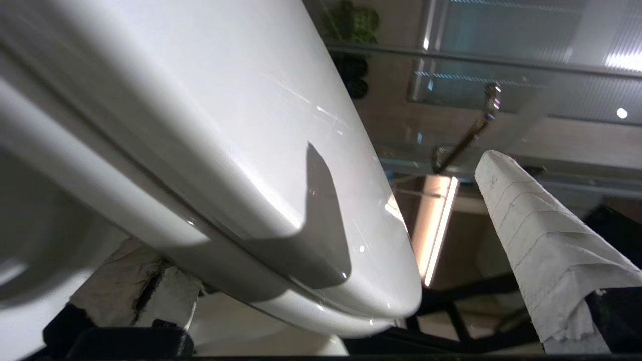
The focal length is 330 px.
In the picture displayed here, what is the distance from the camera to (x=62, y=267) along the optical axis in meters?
0.262
